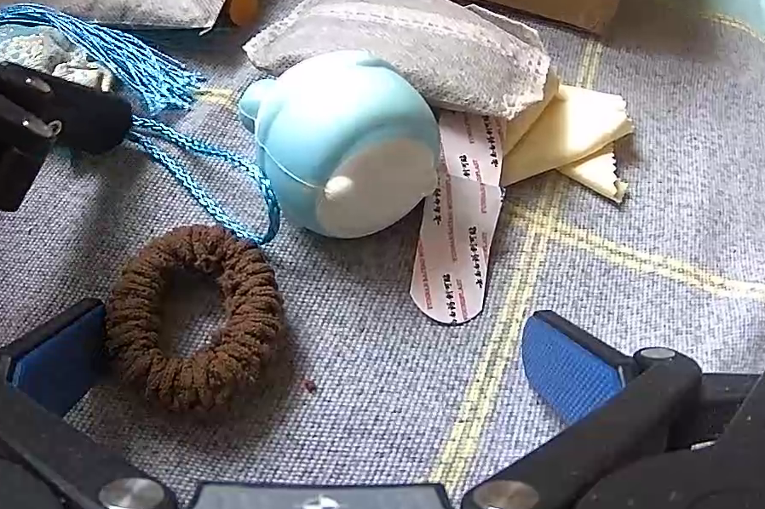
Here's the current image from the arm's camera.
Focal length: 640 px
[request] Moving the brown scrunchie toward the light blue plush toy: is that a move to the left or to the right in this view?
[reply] right
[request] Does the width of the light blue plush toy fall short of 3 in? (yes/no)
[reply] yes
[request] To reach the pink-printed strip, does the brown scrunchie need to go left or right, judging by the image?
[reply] right
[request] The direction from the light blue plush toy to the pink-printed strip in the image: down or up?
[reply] down
